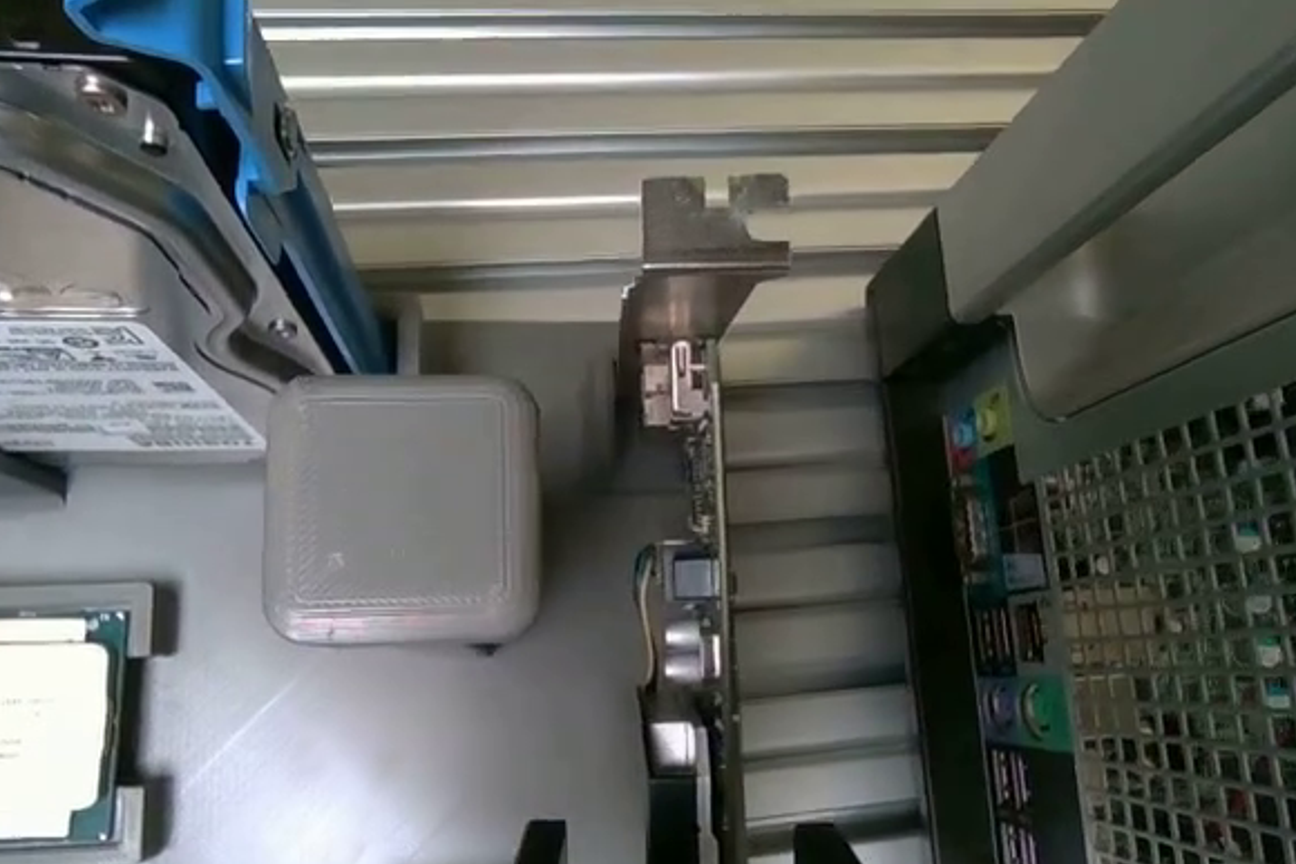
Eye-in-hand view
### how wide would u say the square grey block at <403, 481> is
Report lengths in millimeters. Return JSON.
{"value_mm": 28}

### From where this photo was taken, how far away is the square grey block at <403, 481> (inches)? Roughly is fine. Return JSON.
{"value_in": 4}

